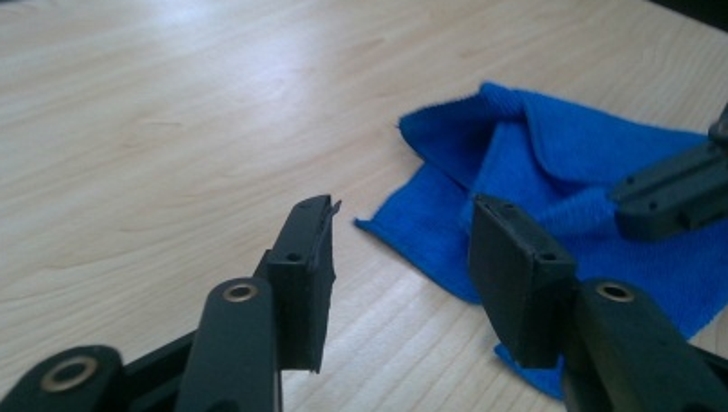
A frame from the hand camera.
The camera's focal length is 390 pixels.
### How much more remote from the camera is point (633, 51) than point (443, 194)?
I'd say 0.140m.

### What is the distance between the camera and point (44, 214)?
It's roughly 0.179m from the lens.

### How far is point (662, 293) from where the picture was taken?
Roughly 0.183m from the viewpoint.

